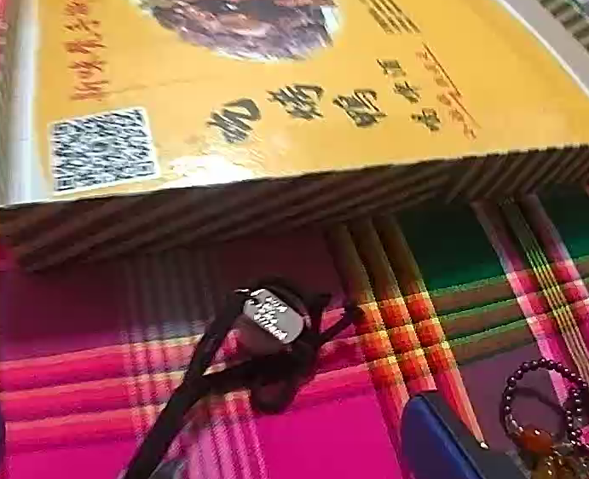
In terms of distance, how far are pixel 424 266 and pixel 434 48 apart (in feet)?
0.467

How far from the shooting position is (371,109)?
8.81 inches

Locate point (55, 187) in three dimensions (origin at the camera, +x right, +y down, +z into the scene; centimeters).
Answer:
(-8.5, -1.9, 17.3)

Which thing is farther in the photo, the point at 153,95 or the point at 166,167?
the point at 153,95

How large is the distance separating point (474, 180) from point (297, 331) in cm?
9.2

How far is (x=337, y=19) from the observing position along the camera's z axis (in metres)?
0.264

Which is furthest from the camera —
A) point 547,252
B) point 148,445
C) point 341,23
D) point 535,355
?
point 341,23

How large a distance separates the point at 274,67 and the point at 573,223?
154mm

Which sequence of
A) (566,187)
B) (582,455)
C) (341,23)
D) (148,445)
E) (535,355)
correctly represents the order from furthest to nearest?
(341,23)
(566,187)
(535,355)
(582,455)
(148,445)

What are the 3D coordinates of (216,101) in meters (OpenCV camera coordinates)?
(-0.031, -0.057, 0.210)

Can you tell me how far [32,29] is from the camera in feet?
0.738

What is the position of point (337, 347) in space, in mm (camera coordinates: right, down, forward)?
(14, 33, 161)

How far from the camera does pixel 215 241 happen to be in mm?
171

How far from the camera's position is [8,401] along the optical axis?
0.129 m

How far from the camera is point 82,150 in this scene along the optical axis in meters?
0.185

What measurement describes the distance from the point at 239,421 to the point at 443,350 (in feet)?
0.234

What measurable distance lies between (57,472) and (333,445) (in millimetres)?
78

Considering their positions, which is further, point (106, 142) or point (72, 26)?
point (72, 26)

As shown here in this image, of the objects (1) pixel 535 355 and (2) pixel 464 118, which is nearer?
(1) pixel 535 355

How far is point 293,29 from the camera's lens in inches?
9.87

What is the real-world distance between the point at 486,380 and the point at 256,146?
12.0 centimetres

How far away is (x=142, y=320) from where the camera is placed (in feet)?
0.503

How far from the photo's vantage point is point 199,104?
0.682ft
